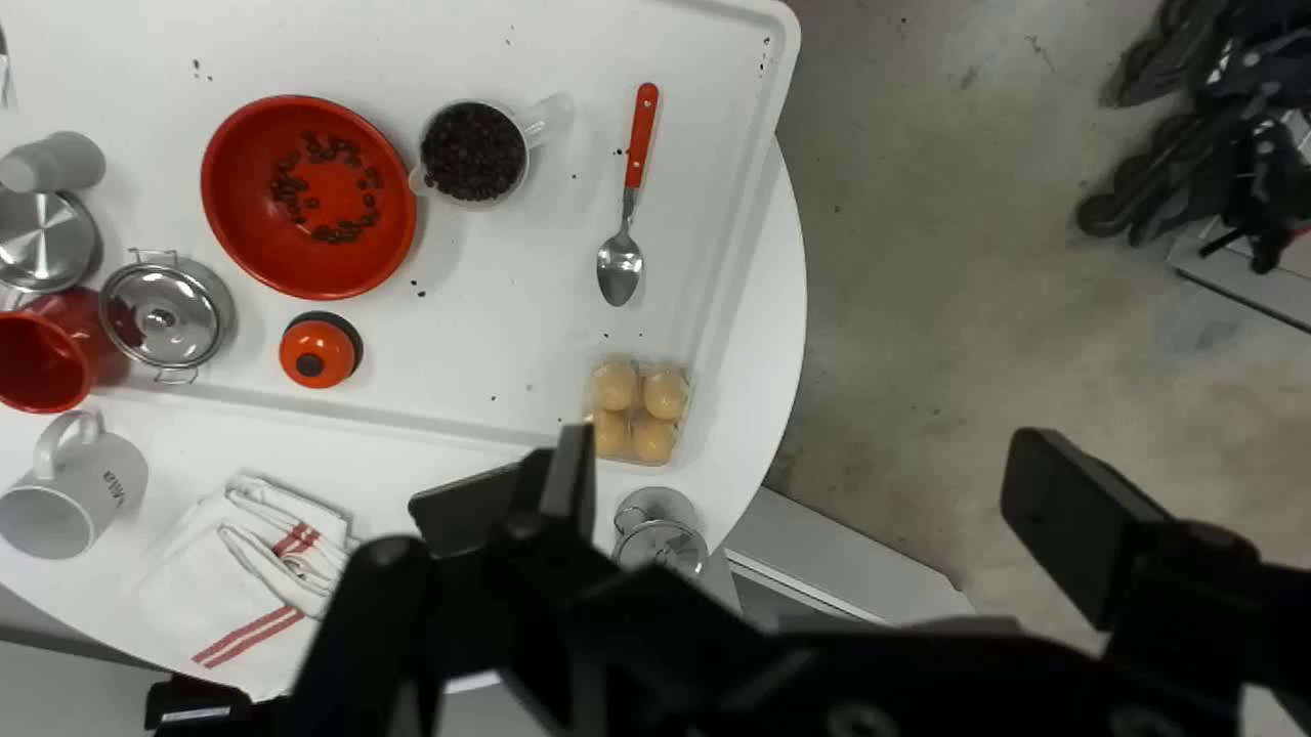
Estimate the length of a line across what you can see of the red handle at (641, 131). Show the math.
Real span ≈ 8.6 cm
Endpoints: (633, 187), (649, 83)
Span in pixels = sqrt((649 - 633)^2 + (187 - 83)^2) = 105 px
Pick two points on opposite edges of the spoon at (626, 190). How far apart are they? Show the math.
Real span ≈ 16.4 cm
Endpoints: (616, 306), (633, 120)
Span in pixels = sqrt((633 - 616)^2 + (306 - 120)^2) = 187 px
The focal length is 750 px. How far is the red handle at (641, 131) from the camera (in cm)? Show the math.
Depth = focal length * real span / span in pixels = 750 * 8.6 / 105 = 61.4 cm
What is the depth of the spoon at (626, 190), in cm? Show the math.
Depth = focal length * real span / span in pixels = 750 * 16.4 / 187 = 65.8 cm
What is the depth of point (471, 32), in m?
0.60
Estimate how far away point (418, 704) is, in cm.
8.5
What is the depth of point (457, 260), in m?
0.68
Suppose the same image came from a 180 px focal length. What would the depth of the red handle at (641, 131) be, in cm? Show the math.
Depth = focal length * real span / span in pixels = 180 * 8.6 / 105 = 14.7 cm
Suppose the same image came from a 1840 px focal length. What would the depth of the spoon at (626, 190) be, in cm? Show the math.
Depth = focal length * real span / span in pixels = 1840 * 16.4 / 187 = 161.4 cm
